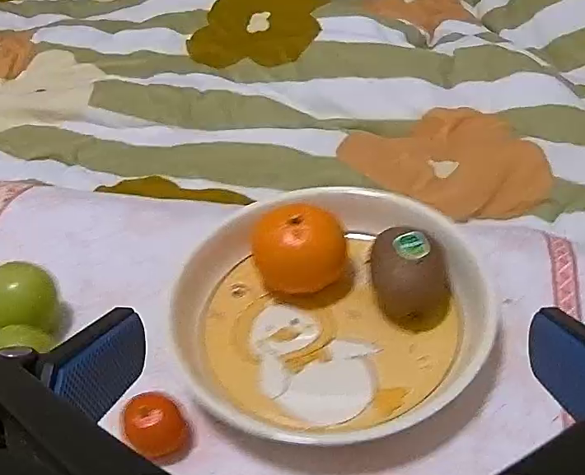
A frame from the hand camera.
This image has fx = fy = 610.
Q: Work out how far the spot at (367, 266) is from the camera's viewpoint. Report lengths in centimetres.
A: 41.9 centimetres
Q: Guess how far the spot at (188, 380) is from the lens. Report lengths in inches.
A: 12.9 inches
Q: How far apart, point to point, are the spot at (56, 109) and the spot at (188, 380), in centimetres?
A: 78.0 centimetres
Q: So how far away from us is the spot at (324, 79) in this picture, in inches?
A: 36.2 inches
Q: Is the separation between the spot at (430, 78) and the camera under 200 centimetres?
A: Yes
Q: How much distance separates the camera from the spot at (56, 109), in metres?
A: 0.967 metres
